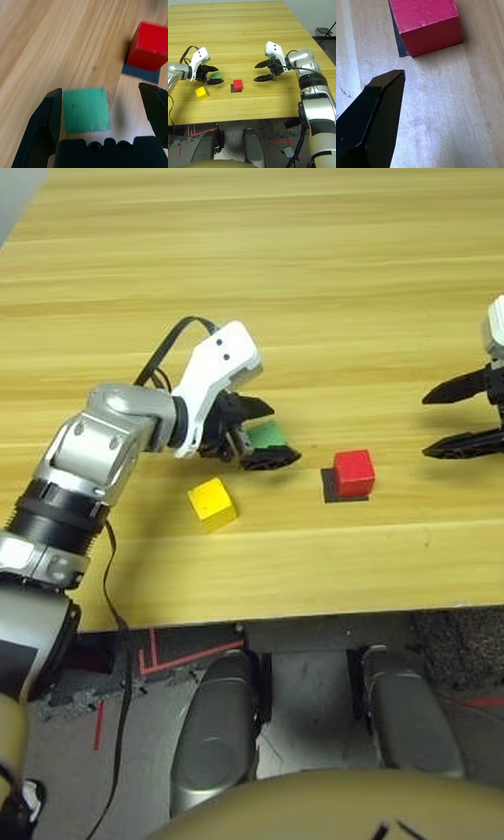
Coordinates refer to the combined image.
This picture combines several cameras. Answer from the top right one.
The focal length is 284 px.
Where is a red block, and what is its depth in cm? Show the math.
Pixel: (424, 9)
Opposite edges: (393, 22), (454, 4)
Apparent size = sqrt((454 - 393)^2 + (22 - 4)^2) = 64 px
Real size: about 4.0 cm
Distance from the camera = focal length * real size / apparent size = 284 * 4.0 / 64 = 17.8 cm
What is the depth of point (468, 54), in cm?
20.9
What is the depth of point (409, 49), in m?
0.19
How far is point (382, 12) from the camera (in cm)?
22.4
